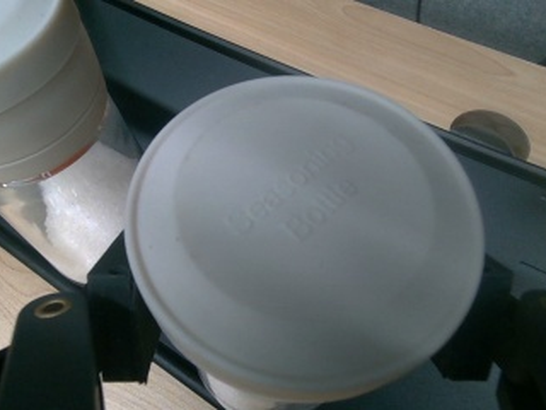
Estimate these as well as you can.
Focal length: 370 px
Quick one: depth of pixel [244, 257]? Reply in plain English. The range from the camera to pixel [244, 257] is 6.6 cm.
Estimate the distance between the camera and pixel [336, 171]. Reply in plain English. Pixel [336, 171] has a depth from the camera of 7.6 cm.
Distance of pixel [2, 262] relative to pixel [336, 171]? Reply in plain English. A straight line from pixel [336, 171] to pixel [2, 262] would be 22.9 cm long.
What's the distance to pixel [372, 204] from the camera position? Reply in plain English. The camera is separated from pixel [372, 204] by 7.3 cm.
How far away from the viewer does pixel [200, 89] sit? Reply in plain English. The distance between the lens and pixel [200, 89] is 26.6 cm.
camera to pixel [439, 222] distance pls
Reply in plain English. Judging by eye, pixel [439, 222] is 7.2 cm from the camera.
